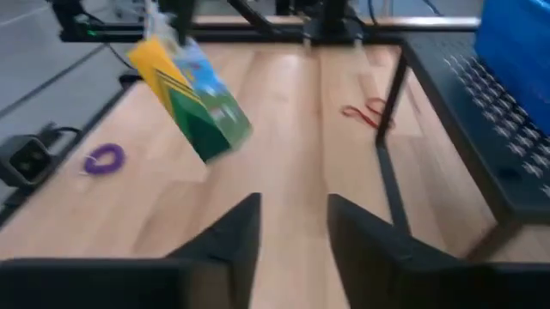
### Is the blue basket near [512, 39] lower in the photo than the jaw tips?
No

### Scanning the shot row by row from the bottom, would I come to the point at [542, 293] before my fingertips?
Yes

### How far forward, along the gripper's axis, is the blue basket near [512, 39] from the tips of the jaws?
10.4cm

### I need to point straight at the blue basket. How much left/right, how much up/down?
Right by 14.9cm, then up by 6.4cm

